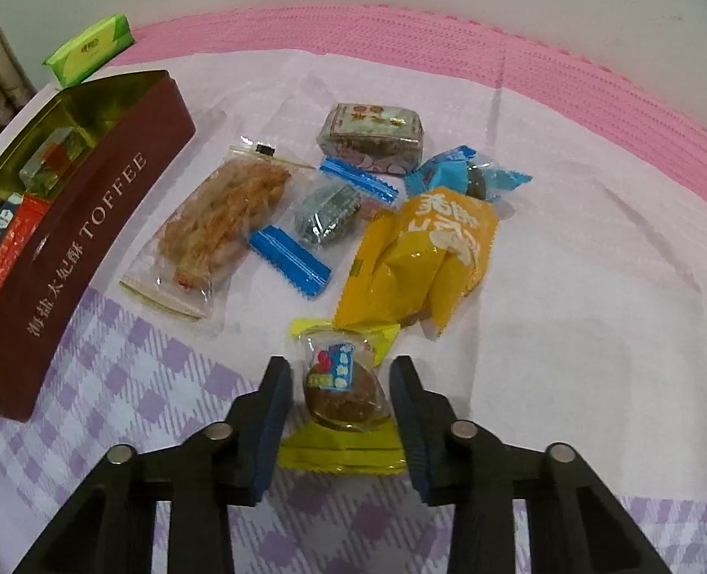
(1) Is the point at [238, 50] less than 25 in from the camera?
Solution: Yes
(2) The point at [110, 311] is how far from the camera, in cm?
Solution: Roughly 14.4 cm
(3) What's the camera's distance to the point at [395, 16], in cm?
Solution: Roughly 27.3 cm
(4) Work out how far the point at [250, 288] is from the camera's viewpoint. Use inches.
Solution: Roughly 5.8 in
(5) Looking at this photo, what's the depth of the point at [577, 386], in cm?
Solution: Roughly 11.9 cm
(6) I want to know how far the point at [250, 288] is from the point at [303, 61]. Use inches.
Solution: Roughly 8.2 in
